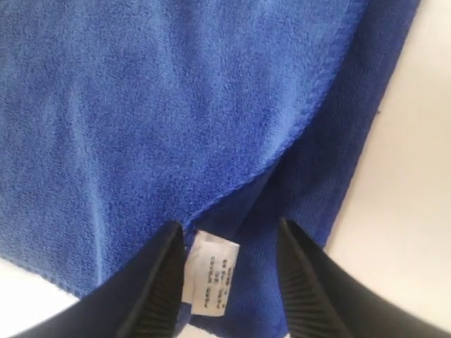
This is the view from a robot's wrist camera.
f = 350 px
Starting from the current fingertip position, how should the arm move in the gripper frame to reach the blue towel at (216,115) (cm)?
The arm brings its fingertips to the blue towel at (216,115) by translating the gripper 0.5 cm to the left, 3.6 cm up and 3.9 cm forward.
